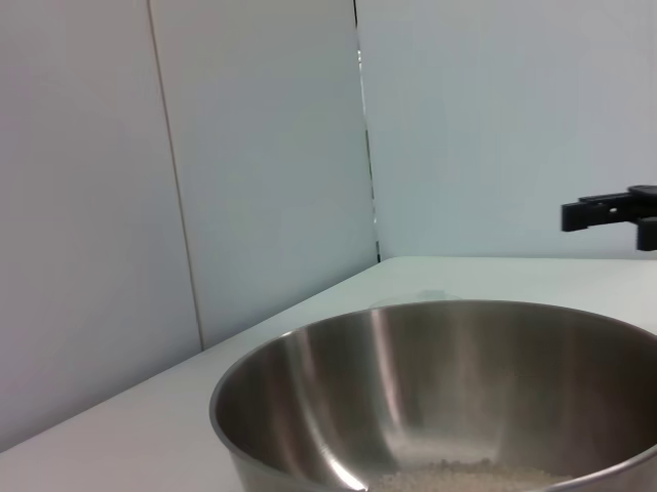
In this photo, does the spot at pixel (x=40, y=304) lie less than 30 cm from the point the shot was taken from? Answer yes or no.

No

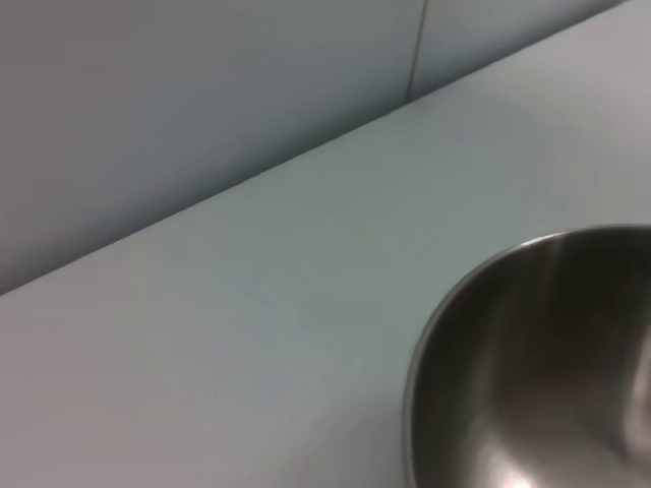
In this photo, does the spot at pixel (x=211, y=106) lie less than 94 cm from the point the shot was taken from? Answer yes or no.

Yes

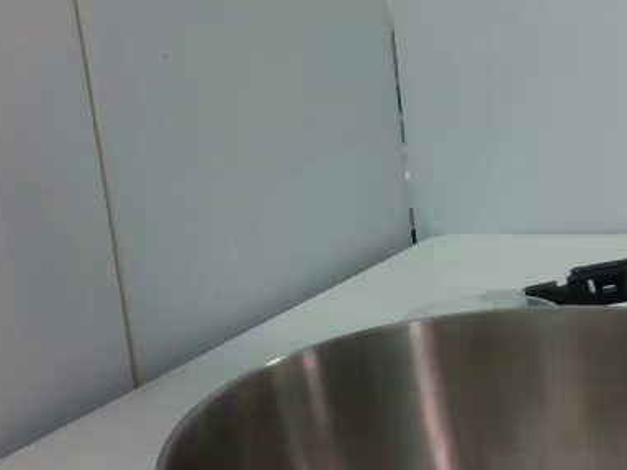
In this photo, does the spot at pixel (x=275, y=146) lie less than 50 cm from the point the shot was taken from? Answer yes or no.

No

